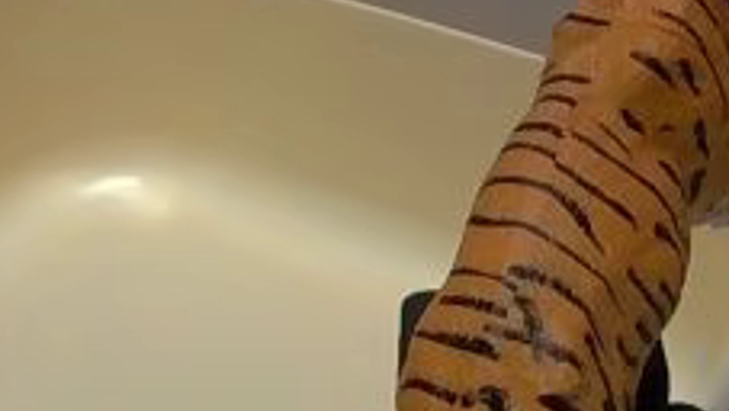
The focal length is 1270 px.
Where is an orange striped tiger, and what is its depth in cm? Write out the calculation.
Location: (547, 316)
Edge pixels: (483, 180), (683, 275)
Size in the image = √((683 − 483)² + (275 − 180)²) = 221 px
Physical size ≈ 2.7 cm
Distance from the camera = focal length × physical size / size in the image = 1270 × 2.7 / 221 = 15.5 cm
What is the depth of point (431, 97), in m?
0.358
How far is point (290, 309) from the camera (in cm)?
36.7
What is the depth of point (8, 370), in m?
0.345
